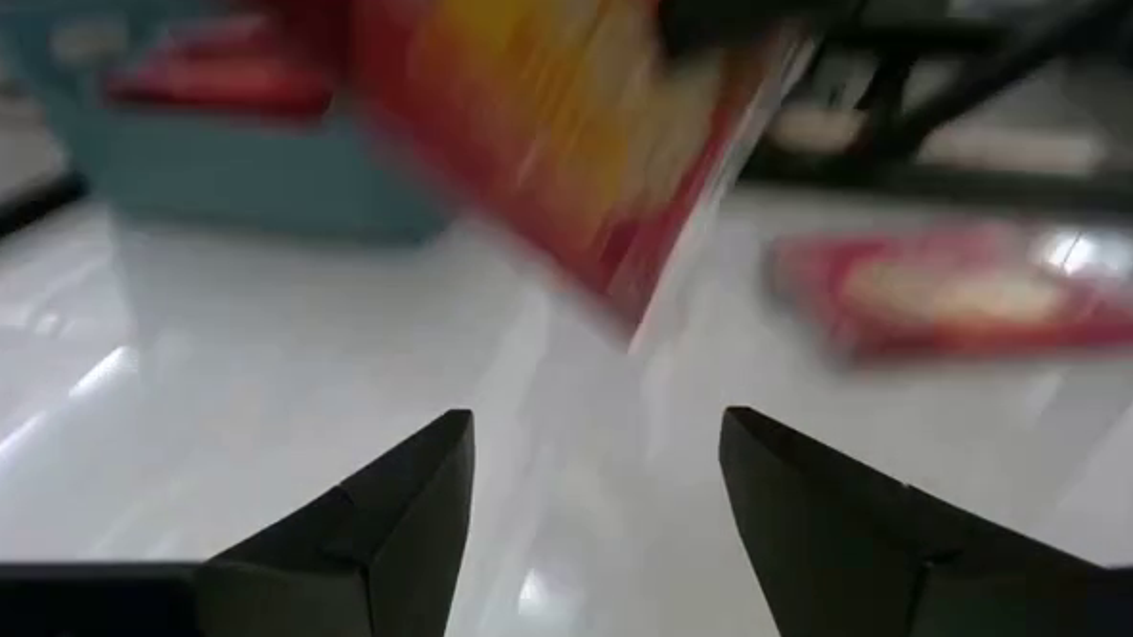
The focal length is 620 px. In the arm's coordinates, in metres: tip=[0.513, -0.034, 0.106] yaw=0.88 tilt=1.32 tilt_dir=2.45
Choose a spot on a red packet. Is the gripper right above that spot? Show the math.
Red packet: pixel (536, 119)
Where the gripper would land: below the image
Offset right in the image ≈ -0.012 m
Offset up in the image ≈ 0.047 m
Image right, in the arm's axes = (cos(yaw), sin(yaw)) = (cos(0.88), sin(0.88)) = (0.637, 0.771)
Image up, in the arm's axes = (-sin(yaw), cos(yaw)) = (-0.771, 0.637)
Move = offset right × image right + offset up × image up = -0.012 × (0.637, 0.771) + 0.047 × (-0.771, 0.637) = (-0.044, 0.021) m
Target = tip + move = (0.513, -0.034) + (-0.044, 0.021) = (0.469, -0.013) m
Length of the move = √((-0.044)² + 0.021²) = 0.049 m
Lined up (within 0.02 m)? 0.049 ≥ 0.02, so no
